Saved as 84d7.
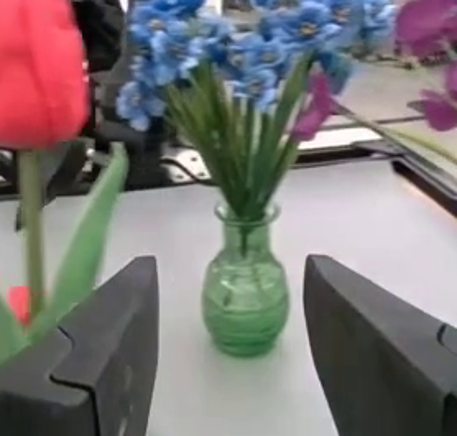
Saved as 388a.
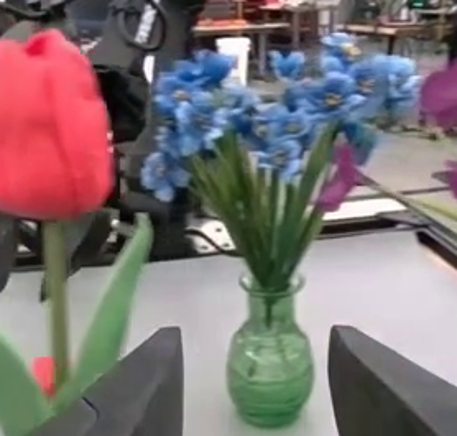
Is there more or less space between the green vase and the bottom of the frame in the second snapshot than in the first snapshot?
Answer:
less
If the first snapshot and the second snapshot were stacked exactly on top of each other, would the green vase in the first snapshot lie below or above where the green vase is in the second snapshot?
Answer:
above
